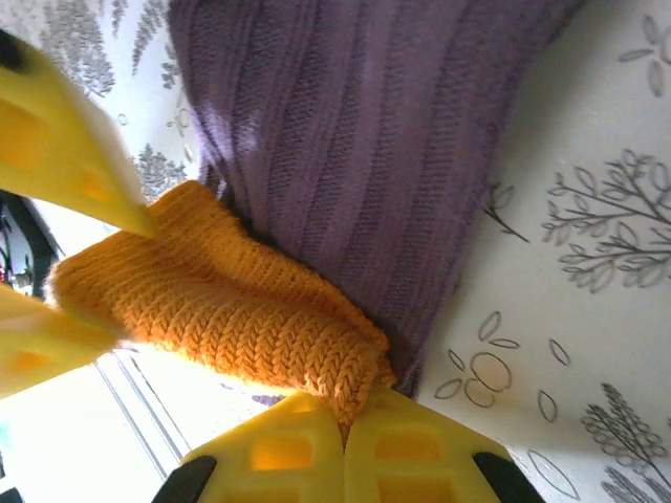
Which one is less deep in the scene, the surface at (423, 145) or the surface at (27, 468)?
surface at (423, 145)
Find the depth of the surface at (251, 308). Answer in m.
0.087
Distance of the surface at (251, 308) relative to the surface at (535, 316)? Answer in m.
0.057
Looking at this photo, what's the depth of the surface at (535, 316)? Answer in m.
0.078
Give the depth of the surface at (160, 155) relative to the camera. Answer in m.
0.152
